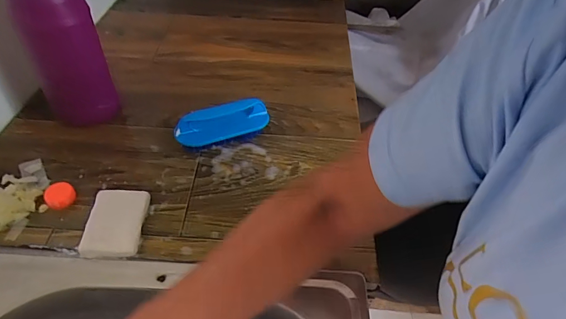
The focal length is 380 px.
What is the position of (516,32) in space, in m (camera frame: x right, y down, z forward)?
(0.110, -0.060, 0.178)

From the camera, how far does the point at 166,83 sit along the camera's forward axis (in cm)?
60.5

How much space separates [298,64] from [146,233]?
406mm

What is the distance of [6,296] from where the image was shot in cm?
36.7

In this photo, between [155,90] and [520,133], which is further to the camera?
[155,90]

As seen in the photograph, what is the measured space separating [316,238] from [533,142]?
0.595 ft

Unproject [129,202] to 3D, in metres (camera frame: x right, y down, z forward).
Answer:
(-0.175, 0.049, 0.430)

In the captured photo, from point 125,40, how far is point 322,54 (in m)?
0.367

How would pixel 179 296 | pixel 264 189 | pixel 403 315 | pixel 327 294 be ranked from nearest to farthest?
pixel 179 296, pixel 327 294, pixel 264 189, pixel 403 315

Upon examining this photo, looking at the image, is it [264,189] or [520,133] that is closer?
[520,133]

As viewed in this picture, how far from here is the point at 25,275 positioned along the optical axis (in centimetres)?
38.1

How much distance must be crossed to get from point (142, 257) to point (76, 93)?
256 mm

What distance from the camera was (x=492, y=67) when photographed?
0.187 meters

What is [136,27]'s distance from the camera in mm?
742

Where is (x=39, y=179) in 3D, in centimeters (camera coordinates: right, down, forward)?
(-29.7, 2.5, 46.0)

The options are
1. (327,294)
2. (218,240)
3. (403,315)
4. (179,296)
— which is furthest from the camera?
(403,315)

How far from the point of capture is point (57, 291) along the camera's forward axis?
0.374 metres

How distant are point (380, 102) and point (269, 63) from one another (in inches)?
22.91

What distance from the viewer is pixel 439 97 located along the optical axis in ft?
0.705

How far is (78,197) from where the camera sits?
17.57 inches

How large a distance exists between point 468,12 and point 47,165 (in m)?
1.080

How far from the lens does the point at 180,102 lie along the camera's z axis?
57.6 cm

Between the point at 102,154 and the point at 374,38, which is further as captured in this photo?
the point at 374,38
